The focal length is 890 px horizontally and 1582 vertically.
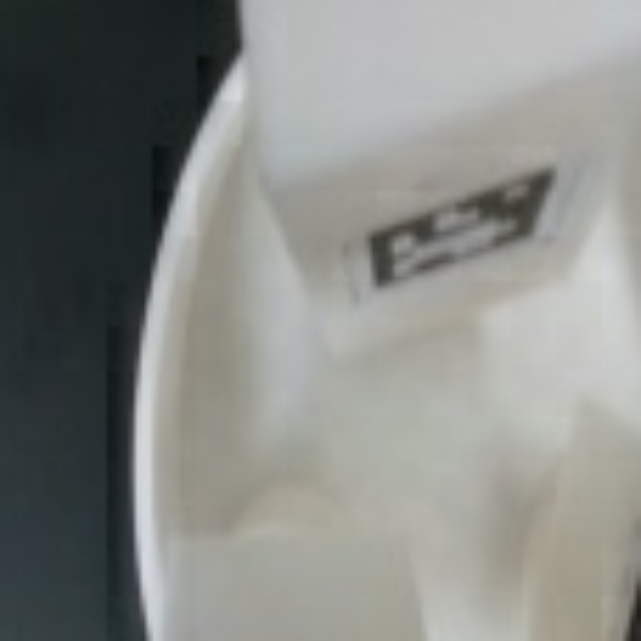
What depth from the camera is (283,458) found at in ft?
0.567

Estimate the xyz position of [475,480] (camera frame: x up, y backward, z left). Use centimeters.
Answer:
(-1.7, -16.9, -2.9)

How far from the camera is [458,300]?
15.9 cm

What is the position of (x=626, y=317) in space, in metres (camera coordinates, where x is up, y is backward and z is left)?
(0.000, -0.161, -0.054)

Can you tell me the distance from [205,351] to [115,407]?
0.022 meters

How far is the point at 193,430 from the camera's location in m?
0.171

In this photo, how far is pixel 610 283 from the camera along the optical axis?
162 millimetres

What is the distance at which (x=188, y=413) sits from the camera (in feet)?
0.560

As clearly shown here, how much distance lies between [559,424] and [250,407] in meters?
0.058

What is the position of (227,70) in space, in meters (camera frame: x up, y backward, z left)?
(0.027, -0.173, 0.018)

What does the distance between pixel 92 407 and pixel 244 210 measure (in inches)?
1.55

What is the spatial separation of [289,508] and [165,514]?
0.080 feet

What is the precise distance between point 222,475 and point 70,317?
3.7cm

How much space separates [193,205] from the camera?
6.35 inches

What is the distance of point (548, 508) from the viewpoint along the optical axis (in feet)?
0.544

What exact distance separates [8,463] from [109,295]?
30mm

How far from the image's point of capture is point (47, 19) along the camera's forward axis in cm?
17.6

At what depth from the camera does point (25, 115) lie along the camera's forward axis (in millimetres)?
178
